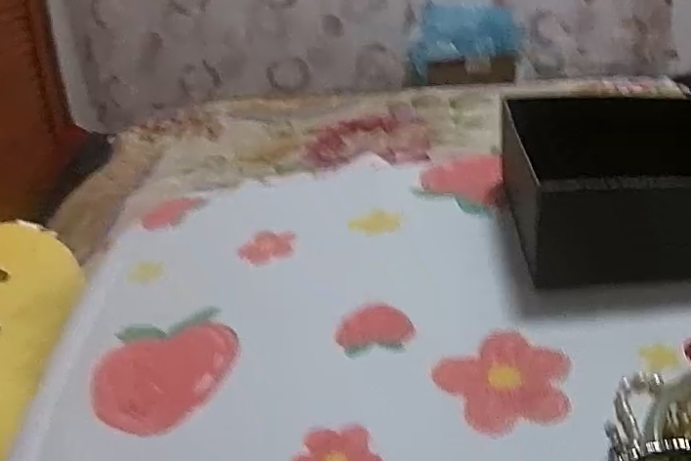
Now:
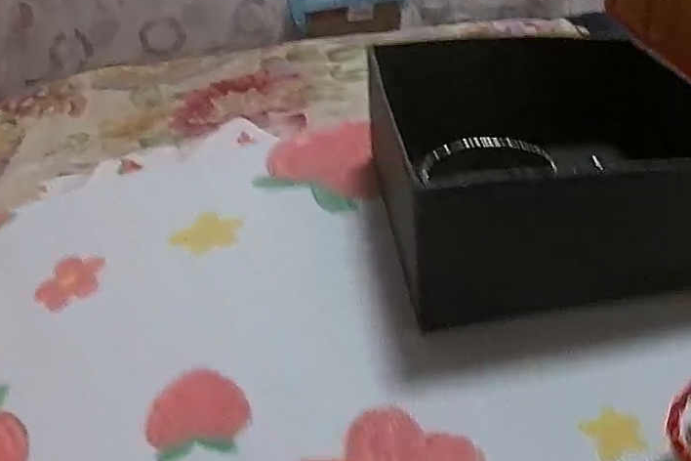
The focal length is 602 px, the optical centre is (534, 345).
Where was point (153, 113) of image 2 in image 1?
[287, 144]
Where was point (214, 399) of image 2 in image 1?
[387, 321]
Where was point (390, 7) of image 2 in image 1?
[506, 61]
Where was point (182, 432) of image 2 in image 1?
[364, 338]
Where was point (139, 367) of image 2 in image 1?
[329, 300]
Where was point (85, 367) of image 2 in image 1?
[285, 299]
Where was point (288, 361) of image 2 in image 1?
[441, 302]
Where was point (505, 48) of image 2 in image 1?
[601, 103]
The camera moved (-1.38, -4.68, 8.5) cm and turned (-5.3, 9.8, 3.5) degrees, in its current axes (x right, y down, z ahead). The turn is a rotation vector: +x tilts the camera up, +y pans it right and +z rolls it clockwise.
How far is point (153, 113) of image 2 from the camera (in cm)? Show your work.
In image 1: (287, 144)
Lens distortion: too large to triangulate
Estimated depth ≈ 89.8 cm
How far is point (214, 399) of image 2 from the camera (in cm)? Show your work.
In image 1: (387, 321)
Lens distortion: too large to triangulate
Estimated depth ≈ 16.7 cm
